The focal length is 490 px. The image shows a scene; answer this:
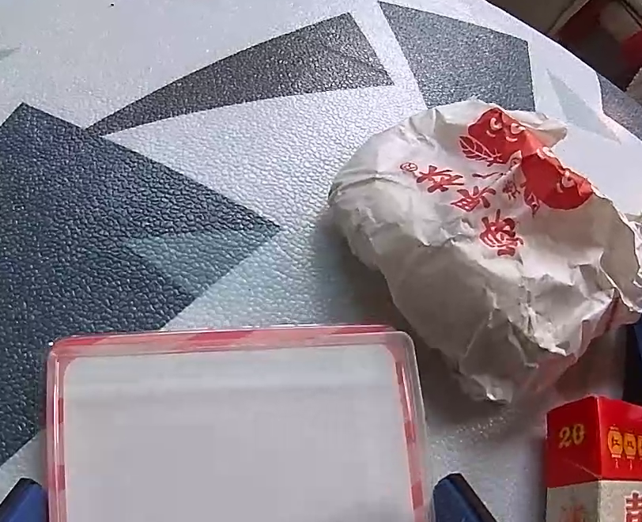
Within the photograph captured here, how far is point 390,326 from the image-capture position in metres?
0.144

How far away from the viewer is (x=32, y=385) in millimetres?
117

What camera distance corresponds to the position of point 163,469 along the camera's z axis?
107 millimetres

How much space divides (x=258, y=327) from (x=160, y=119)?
0.092 metres

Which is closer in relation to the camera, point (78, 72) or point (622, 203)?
point (78, 72)

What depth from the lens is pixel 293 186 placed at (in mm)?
173

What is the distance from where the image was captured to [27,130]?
160mm

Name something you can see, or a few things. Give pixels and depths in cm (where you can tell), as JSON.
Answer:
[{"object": "table", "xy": [4, 134], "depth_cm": 15.6}, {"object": "red cigarette box", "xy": [605, 489], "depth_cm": 11.5}, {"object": "flat clear-and-red plastic package", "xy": [241, 434]}, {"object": "crumpled white paper wrapper", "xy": [486, 244], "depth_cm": 13.6}]

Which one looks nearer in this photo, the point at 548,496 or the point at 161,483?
the point at 161,483

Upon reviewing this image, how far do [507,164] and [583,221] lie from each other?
0.031 metres

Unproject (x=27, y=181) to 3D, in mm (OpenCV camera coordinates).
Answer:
(-102, -32, 149)

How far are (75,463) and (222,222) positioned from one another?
0.292ft

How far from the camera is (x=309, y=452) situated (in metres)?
0.119

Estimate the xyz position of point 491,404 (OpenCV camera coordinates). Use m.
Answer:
(0.058, 0.045, 0.151)

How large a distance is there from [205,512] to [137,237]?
0.286 feet

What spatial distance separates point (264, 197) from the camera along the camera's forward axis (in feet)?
0.551

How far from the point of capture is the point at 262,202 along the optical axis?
167 mm

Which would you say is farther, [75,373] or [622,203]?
[622,203]
